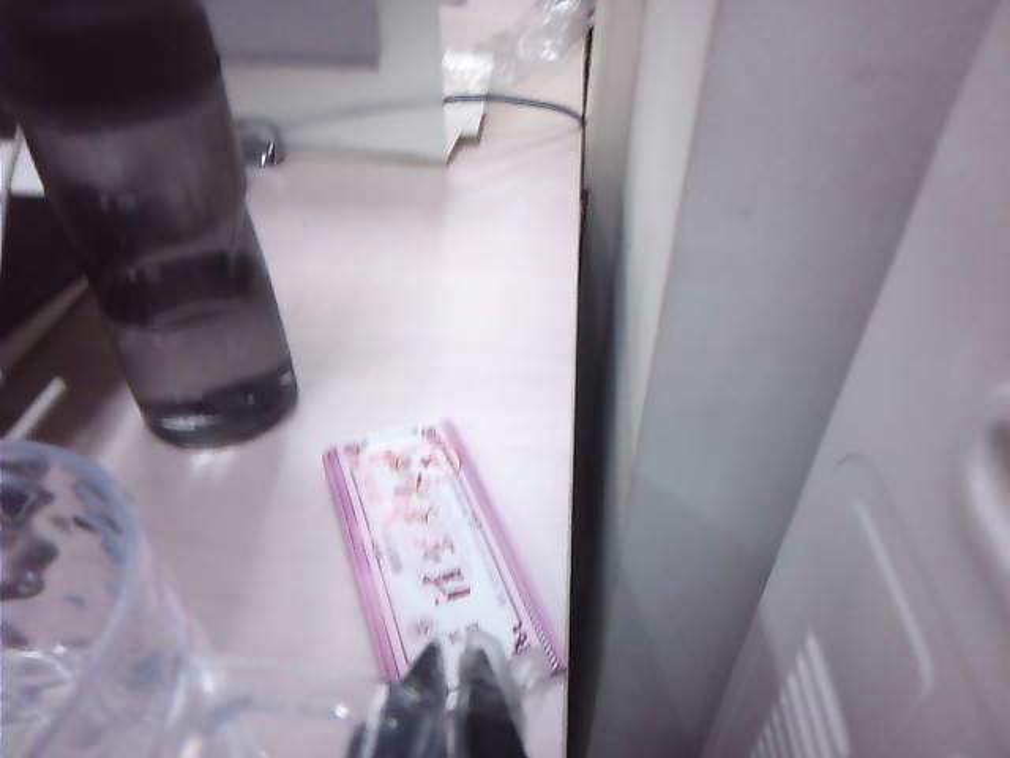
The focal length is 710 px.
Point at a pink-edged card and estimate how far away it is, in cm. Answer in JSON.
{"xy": [439, 572], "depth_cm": 27.3}
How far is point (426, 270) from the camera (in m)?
0.451
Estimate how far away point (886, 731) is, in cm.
22.9
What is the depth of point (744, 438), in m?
0.328
